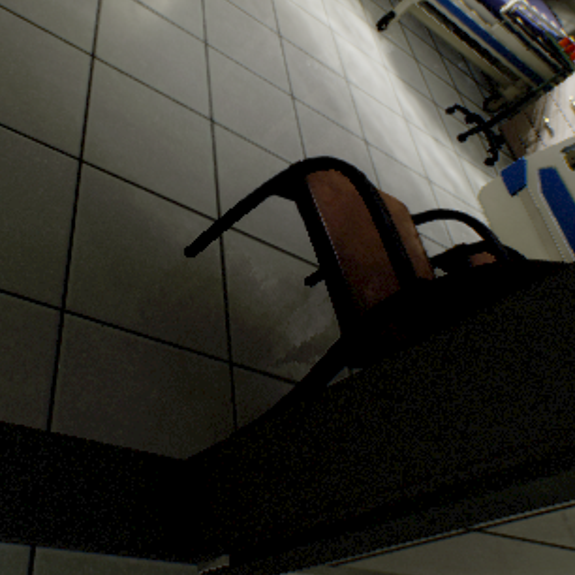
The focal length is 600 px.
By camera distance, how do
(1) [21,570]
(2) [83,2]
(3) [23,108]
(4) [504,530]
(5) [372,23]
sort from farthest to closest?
(5) [372,23], (2) [83,2], (3) [23,108], (4) [504,530], (1) [21,570]

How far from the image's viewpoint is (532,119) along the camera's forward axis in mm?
4537

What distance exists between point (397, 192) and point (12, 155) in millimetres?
2008

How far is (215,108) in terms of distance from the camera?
226cm

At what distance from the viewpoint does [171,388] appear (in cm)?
147

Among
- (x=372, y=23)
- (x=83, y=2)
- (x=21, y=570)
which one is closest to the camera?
(x=21, y=570)

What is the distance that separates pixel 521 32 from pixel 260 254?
3410 mm

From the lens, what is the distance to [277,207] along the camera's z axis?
7.26 feet

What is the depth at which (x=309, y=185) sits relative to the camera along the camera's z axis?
150 centimetres

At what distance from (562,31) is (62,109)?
4.28 metres

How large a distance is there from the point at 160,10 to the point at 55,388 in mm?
1759

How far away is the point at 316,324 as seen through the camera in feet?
6.64

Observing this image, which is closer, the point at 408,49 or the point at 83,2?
the point at 83,2

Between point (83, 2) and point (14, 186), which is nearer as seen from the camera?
point (14, 186)

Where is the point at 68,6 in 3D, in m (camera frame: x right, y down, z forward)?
(-0.76, -0.98, 1.93)

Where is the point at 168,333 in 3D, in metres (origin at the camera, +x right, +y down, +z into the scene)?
(-0.32, 0.12, 1.54)

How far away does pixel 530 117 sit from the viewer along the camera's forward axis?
4.55 meters

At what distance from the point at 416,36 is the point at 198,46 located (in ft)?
9.91

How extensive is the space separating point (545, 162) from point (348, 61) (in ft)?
4.80

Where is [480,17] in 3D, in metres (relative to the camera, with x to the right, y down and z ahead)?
(1.29, -1.88, 4.30)

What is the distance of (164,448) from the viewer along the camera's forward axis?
137cm

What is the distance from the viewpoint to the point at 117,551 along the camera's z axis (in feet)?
3.82

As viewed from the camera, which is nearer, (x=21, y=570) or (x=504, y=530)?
(x=21, y=570)
